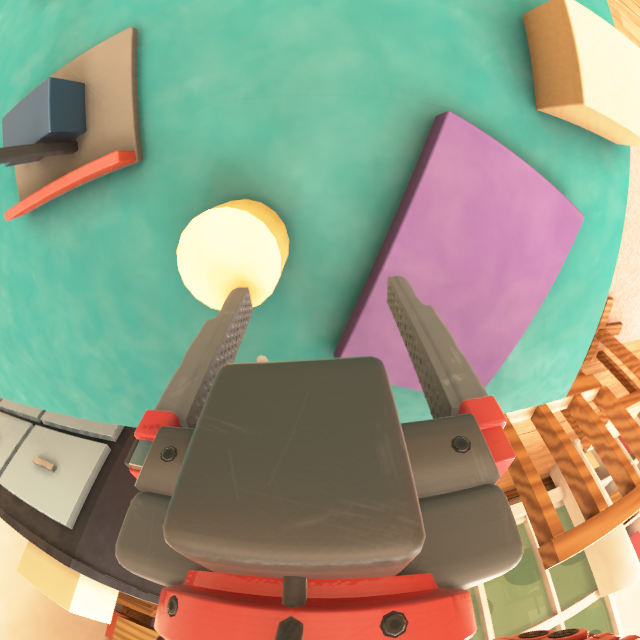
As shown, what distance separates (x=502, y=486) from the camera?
202.7 centimetres

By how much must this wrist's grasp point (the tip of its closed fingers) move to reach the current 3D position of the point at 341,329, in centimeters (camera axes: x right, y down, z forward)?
(2.0, 2.4, 8.4)

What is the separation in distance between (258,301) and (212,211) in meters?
0.06

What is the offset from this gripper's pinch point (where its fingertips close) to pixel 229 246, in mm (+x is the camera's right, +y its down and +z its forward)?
(-52, -28, -8)

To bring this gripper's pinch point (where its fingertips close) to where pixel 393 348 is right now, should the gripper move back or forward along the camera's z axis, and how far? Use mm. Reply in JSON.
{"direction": "forward", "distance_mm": 63}

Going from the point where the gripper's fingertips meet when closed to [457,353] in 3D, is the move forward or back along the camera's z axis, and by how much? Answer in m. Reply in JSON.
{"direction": "back", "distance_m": 0.071}

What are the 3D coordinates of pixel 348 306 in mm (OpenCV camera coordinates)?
(24, -11, 241)

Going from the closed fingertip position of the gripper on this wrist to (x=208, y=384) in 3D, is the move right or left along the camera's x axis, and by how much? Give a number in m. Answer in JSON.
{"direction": "left", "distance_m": 0.041}

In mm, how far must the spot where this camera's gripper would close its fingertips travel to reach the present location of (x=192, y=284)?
83

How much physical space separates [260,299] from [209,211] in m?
0.06

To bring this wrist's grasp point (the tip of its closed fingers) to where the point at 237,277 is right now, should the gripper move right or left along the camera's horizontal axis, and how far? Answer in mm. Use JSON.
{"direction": "left", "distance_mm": 50}

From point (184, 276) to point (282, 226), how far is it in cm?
7.6

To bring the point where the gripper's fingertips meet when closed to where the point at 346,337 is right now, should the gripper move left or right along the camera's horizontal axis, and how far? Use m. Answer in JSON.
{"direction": "right", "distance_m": 0.023}

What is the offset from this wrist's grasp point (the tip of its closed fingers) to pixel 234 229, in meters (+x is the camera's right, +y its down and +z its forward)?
(-0.049, -0.037, -0.012)

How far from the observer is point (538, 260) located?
7.47 inches

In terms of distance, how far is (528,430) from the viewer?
159.0 centimetres

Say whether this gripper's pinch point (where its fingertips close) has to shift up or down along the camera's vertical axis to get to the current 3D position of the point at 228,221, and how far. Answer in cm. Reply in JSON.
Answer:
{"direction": "up", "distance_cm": 4.2}

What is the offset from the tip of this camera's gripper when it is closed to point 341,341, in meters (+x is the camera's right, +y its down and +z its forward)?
(0.019, 0.034, 0.078)

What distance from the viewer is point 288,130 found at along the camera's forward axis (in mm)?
172

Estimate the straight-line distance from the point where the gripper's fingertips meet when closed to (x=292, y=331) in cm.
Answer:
9.2
